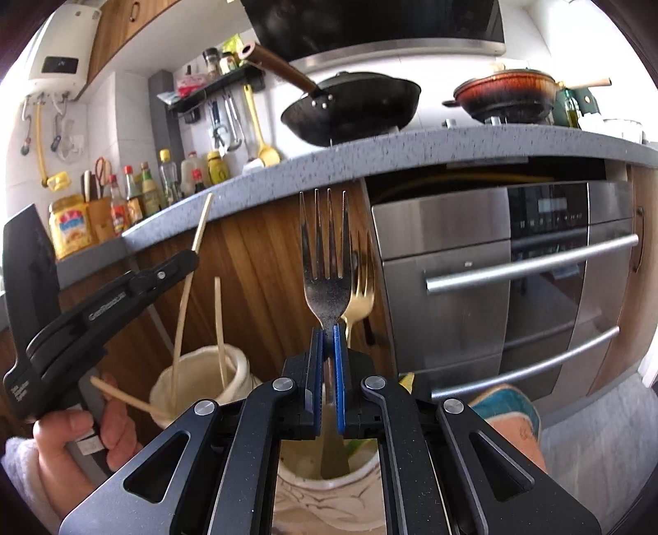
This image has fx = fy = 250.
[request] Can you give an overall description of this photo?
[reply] A wide-angle view of a kitchen shows a black gripper with blue-tipped jaws at a fork, with a person's hand on a black device at the left. A pale container holding more utensils sits below. Behind are a curved grey counter with pans and bottles, wood-look cabinets and a stainless steel oven.
[request] dist point <308, 401> to the steel fork at <327, 294>? Measure in centimetres. Return JSON.
[reply] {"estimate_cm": 6.2}
[request] Point <297, 392> is how far from the camera? Measure in centimetres. Return JSON.
[reply] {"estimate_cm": 8.0}
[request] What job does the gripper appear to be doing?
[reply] It appears to be picking up or placing a fork at a container of utensils.
[request] Estimate the camera's range to point <256, 145>. Measure in centimetres. Return JSON.
[reply] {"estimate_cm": 80.7}
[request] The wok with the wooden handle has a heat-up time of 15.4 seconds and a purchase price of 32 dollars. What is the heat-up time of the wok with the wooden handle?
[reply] Its heat-up time is 15.4 seconds.
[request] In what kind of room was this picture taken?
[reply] It was taken in a kitchen.
